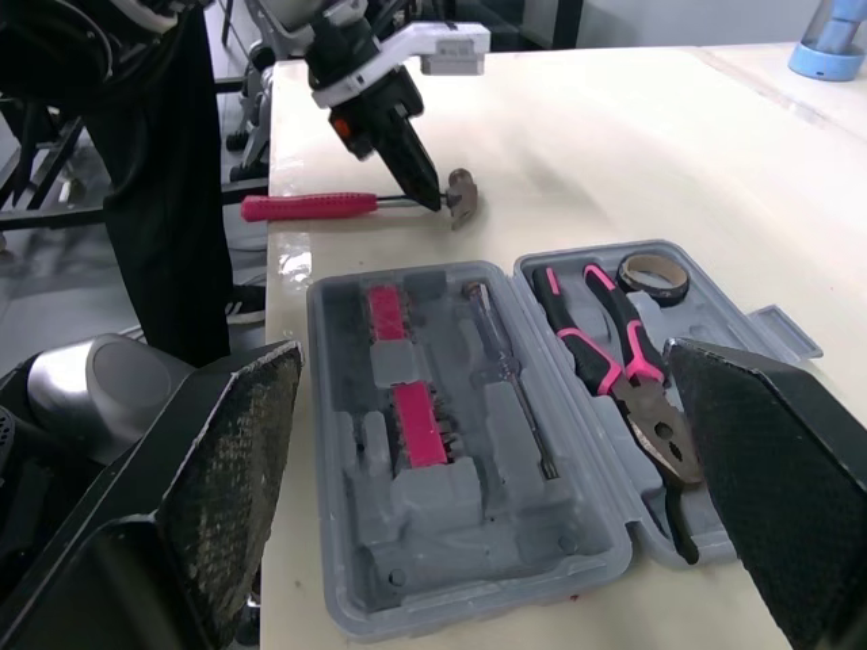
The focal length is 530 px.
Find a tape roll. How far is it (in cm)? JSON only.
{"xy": [640, 264], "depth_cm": 33.8}
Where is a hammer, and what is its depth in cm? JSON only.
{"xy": [462, 192], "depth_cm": 40.7}
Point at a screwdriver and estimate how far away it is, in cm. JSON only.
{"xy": [495, 339], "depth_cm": 29.6}
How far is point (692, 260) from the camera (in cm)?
33.8
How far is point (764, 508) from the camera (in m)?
0.072
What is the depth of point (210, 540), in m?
0.063
